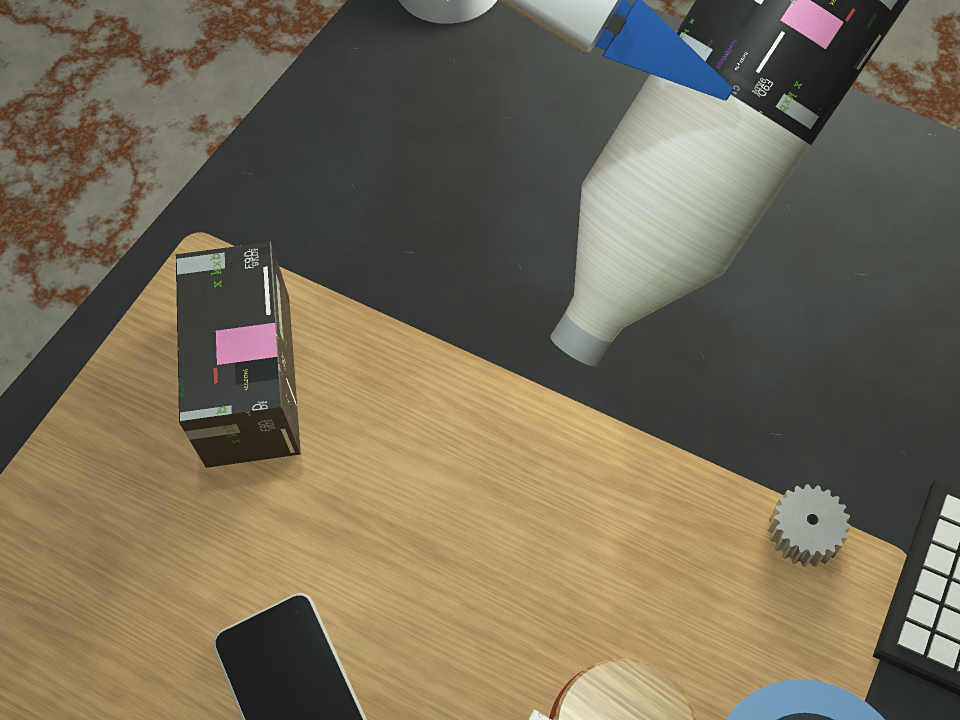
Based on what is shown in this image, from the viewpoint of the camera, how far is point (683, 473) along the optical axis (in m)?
0.804

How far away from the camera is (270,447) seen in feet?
2.630

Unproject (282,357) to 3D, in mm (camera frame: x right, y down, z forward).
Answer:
(-134, -2, 791)

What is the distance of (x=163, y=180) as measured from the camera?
1994 millimetres

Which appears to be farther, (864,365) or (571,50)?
(571,50)

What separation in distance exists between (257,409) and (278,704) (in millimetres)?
186

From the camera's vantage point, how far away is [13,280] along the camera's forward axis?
1.905 metres

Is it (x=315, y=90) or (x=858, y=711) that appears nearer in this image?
(x=858, y=711)

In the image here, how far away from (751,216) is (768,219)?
1.116 ft

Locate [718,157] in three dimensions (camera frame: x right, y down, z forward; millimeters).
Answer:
(114, -97, 555)

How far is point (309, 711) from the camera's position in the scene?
2.384ft

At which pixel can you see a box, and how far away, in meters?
(235, 355), 0.772 meters

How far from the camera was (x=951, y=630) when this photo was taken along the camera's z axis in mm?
731

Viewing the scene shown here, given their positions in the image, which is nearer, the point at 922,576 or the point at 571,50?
the point at 922,576

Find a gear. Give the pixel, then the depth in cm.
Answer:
(809,525), 75.9 cm

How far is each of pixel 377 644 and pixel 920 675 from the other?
344 mm

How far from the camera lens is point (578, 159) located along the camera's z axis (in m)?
0.937

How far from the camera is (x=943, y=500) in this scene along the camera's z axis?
77.5 centimetres

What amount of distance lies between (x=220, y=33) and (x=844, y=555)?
5.650 ft
